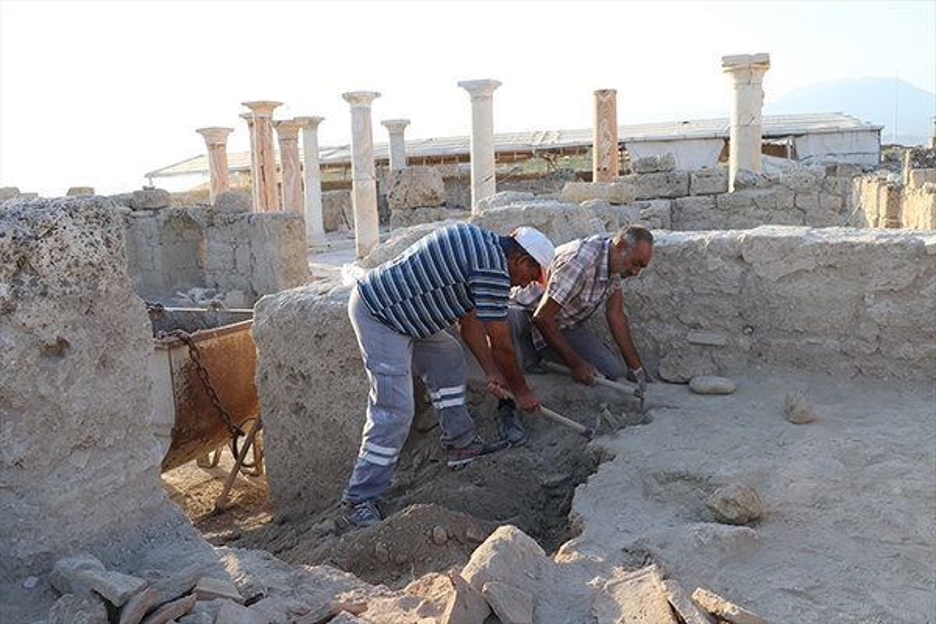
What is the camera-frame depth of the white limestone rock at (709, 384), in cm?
477.3
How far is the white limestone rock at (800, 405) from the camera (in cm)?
431.2
